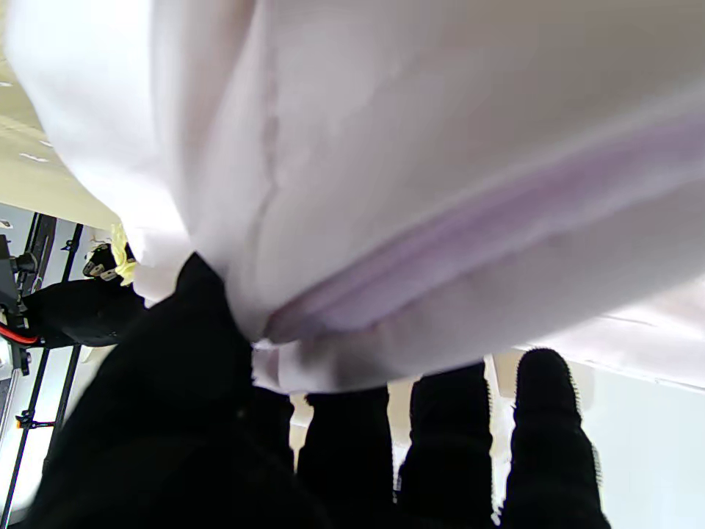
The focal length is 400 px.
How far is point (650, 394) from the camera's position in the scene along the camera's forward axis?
466mm

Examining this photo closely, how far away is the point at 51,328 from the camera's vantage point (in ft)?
1.090

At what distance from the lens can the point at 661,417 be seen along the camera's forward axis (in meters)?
0.456

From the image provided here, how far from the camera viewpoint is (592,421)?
485mm

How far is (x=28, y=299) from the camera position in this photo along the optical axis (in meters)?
0.333

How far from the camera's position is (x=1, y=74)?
0.250 meters

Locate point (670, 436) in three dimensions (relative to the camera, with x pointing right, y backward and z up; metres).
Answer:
(0.365, -0.447, -0.197)

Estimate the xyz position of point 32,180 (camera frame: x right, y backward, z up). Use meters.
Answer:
(-0.431, -0.544, 0.113)

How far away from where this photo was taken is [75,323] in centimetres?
33.4

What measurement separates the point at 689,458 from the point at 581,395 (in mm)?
120

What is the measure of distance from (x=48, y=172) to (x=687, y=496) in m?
0.825

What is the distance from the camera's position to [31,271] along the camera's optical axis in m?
0.324

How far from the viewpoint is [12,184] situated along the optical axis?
584 millimetres

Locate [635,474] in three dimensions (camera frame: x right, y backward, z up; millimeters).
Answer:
(329, -453, -244)
